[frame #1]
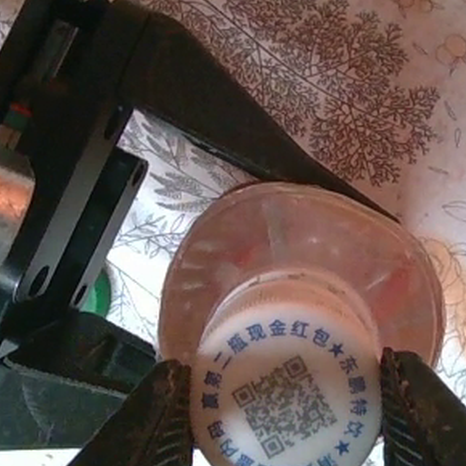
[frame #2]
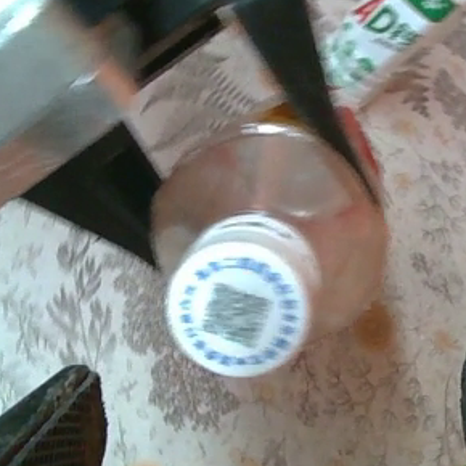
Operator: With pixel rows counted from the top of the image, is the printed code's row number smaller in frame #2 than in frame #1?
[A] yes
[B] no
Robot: [A] yes
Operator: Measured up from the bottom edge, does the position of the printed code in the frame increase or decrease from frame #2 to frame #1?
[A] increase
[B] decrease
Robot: [B] decrease
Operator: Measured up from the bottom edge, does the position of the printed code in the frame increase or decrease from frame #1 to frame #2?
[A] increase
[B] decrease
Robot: [A] increase
